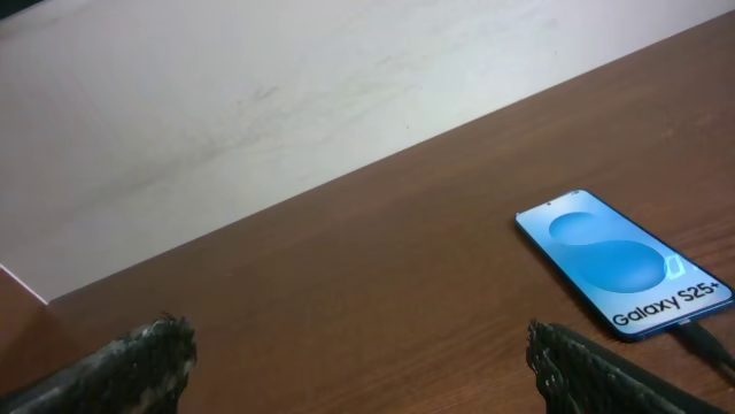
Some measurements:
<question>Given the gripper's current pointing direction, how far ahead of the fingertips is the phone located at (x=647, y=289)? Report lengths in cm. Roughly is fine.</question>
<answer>That'd be 13cm.</answer>
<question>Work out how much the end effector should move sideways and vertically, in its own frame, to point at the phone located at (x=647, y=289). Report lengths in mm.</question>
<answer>Shift 193mm right and 90mm down.</answer>
